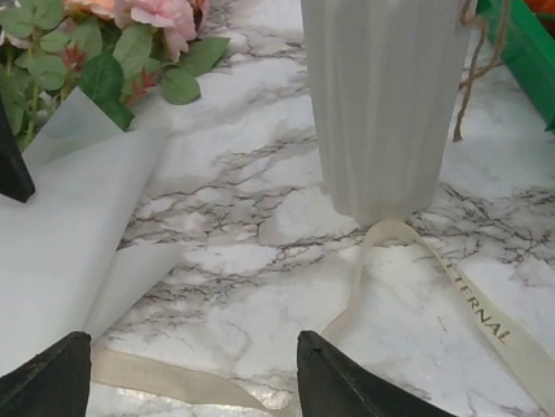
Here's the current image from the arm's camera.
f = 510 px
<question>If the arm must stay on the far side of the vase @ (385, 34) from the leaf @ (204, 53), which side of the vase should it be on, right or left?</question>
<answer>Right.</answer>
<question>Slicing the image top to bottom at a point between the vase and the leaf, would the vase be in the right or left half?</question>
<answer>Right.</answer>
